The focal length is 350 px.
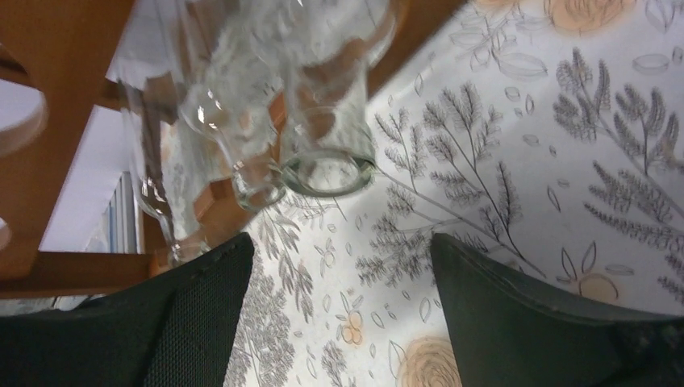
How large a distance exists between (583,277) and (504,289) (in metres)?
0.050

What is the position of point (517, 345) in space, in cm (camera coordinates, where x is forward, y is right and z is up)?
(7.8, 3.9, -3.3)

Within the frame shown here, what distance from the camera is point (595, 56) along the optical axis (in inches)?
4.79

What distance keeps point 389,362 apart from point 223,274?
94 millimetres

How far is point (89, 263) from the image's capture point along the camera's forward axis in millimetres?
256

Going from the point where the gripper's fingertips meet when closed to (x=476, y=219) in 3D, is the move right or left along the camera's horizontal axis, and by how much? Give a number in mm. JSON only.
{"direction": "right", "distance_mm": 55}

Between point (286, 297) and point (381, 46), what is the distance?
0.513ft

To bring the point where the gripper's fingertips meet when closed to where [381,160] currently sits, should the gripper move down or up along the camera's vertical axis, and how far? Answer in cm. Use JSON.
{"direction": "up", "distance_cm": 3.8}

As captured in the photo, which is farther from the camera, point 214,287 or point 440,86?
point 440,86

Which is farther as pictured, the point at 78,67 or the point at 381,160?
the point at 381,160

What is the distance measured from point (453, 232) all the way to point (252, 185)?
0.381 feet

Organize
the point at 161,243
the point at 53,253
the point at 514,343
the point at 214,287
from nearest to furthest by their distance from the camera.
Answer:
1. the point at 514,343
2. the point at 214,287
3. the point at 53,253
4. the point at 161,243

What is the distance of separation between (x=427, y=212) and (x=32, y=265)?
0.259 m

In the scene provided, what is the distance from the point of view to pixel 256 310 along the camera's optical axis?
24.2 centimetres

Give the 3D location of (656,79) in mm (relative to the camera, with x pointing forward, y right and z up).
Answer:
(109, 99, 37)

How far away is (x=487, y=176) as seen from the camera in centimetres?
14.3

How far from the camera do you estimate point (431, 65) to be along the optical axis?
0.556 ft

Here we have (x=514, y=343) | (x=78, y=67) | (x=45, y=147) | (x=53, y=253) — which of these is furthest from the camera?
(x=53, y=253)

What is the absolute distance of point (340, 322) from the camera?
0.613ft

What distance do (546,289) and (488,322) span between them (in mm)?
18

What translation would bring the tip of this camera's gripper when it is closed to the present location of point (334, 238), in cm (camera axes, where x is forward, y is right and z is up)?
(5.0, -0.5, -0.5)

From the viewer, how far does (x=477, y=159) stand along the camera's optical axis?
0.481 feet

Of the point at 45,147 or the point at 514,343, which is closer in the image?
the point at 514,343

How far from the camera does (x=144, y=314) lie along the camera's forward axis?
0.070m

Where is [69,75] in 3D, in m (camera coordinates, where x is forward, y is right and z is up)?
(0.128, -0.102, 0.045)

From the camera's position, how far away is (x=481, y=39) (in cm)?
15.3

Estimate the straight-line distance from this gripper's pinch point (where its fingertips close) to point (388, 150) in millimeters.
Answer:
58
